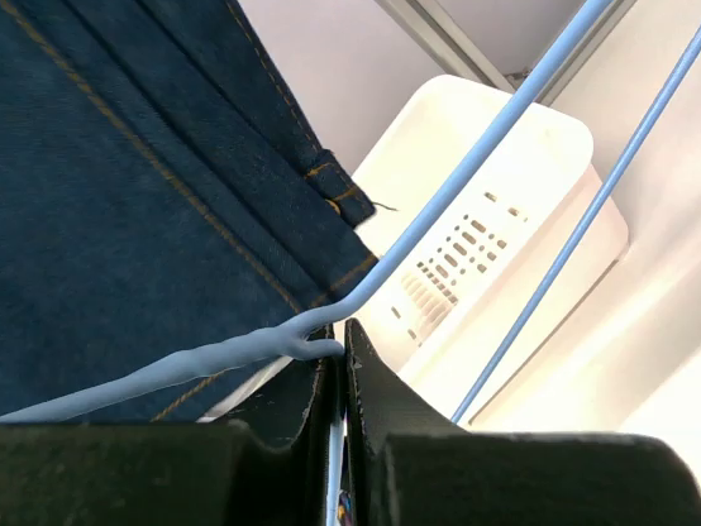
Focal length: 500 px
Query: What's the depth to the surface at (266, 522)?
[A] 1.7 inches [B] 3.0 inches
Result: A
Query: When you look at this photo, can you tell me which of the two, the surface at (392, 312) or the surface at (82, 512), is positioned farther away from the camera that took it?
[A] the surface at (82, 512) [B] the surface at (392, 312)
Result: B
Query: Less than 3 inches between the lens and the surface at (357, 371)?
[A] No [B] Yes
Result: A
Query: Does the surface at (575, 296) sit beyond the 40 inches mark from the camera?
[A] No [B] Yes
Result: A
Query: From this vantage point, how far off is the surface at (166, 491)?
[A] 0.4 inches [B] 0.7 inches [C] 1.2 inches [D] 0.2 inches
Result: C
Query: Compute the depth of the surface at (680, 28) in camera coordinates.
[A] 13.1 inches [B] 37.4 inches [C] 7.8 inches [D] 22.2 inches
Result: D
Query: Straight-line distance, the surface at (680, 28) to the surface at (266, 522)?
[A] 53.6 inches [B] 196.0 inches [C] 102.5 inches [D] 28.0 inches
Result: D
